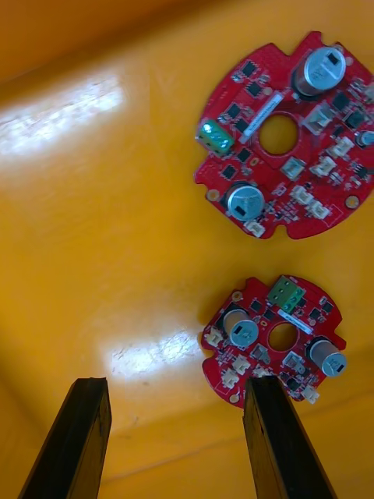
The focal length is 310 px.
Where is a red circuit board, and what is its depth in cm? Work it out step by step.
Location: (273, 72)
Endpoints: (284, 53), (284, 224)
Size in the image = 224 - 53 = 171 px
True size ≈ 7.9 cm
Depth = focal length * true size / size in the image = 310 * 7.9 / 171 = 14.3 cm
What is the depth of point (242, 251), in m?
0.174
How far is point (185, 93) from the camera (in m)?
0.144
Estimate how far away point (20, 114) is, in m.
0.144
